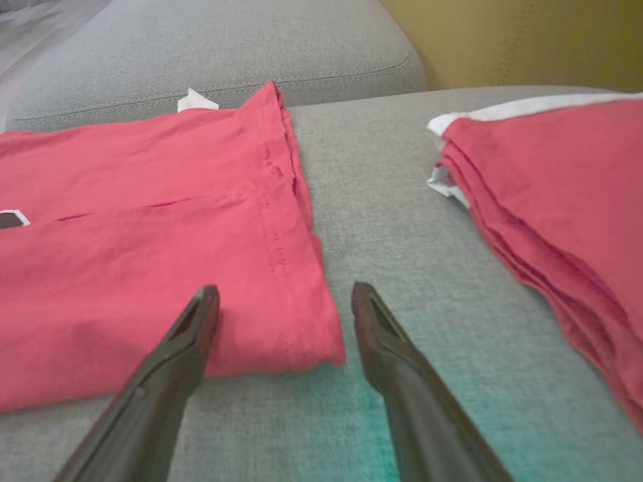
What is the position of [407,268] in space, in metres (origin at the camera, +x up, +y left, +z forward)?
(-0.011, -0.033, 0.134)

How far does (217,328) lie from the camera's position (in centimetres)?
10.2

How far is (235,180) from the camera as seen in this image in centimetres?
17.1

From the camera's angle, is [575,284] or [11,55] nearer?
[575,284]

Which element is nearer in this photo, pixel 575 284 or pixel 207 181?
pixel 575 284

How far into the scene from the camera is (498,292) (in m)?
0.13

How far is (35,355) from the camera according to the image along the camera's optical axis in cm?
9.4

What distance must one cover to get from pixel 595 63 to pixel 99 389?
0.50 metres

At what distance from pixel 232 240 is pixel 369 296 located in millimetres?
66

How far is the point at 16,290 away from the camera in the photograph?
0.381 feet

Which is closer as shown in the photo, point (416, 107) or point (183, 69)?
point (416, 107)

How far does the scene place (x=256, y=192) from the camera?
0.16 meters

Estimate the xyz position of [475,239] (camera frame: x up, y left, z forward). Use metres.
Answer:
(0.000, -0.064, 0.145)

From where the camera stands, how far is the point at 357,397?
0.10 meters

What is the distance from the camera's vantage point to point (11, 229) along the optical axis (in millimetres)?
141

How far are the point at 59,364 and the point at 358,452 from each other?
9.7 cm

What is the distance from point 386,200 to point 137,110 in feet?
1.11

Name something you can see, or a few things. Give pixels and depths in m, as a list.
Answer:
- yellow panel (553, 39): 0.359 m
